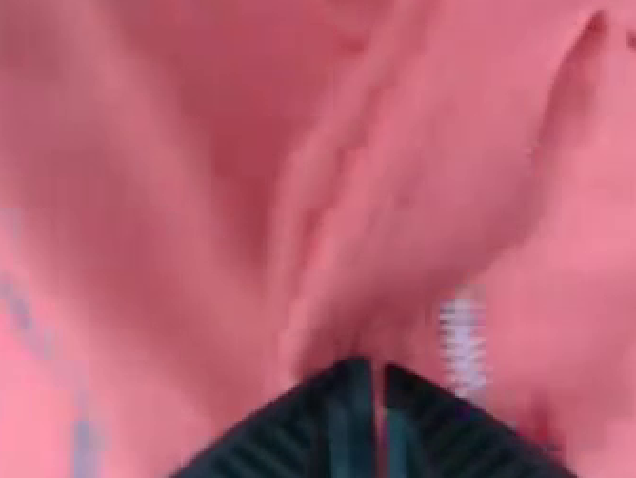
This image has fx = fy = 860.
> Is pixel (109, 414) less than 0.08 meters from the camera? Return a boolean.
False
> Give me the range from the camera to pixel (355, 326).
Around 0.138 meters.
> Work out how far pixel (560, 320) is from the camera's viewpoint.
Around 0.132 meters.
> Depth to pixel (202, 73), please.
Around 0.134 meters.
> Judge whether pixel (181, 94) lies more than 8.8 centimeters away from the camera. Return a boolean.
True
